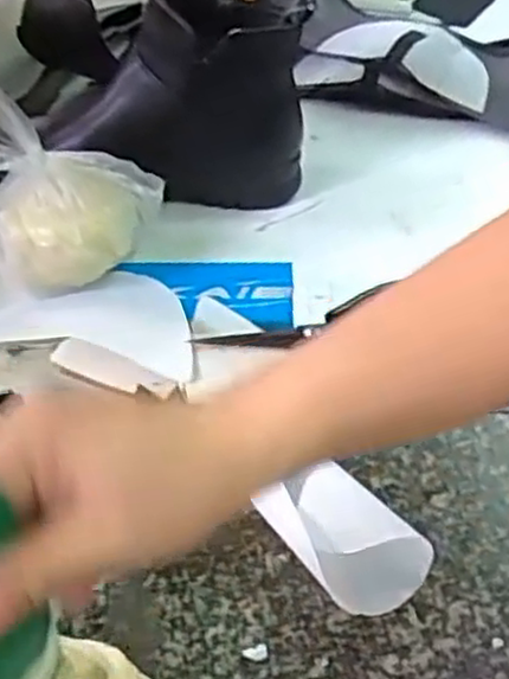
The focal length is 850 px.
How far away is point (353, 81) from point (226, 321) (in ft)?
0.991

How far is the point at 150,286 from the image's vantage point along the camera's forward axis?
59.3cm

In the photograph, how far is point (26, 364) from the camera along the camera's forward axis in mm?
550

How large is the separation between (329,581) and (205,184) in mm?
351

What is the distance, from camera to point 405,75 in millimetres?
712

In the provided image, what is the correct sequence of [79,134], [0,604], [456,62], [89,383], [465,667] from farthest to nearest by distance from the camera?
[456,62] → [79,134] → [89,383] → [465,667] → [0,604]

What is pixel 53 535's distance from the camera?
252 millimetres

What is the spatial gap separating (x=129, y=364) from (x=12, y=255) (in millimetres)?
116

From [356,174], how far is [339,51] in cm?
13.7

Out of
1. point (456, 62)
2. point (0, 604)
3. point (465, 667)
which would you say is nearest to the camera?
point (0, 604)

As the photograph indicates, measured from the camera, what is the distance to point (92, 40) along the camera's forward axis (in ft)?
2.349

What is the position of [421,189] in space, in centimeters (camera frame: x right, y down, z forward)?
(13.0, -11.7, 66.7)

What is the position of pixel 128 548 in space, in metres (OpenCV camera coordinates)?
(-0.039, 0.064, 0.258)

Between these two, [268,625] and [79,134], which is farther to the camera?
[79,134]

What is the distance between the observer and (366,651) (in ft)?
1.260

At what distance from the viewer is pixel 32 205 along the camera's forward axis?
1.820 ft

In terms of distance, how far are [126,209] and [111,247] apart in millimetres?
31

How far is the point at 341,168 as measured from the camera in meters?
0.683

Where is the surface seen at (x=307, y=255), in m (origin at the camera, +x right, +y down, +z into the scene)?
(0.038, -0.060, 0.610)

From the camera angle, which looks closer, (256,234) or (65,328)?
(65,328)

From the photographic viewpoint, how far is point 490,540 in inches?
16.69

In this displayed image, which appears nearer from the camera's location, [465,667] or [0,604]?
[0,604]

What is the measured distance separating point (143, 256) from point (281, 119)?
0.456 ft
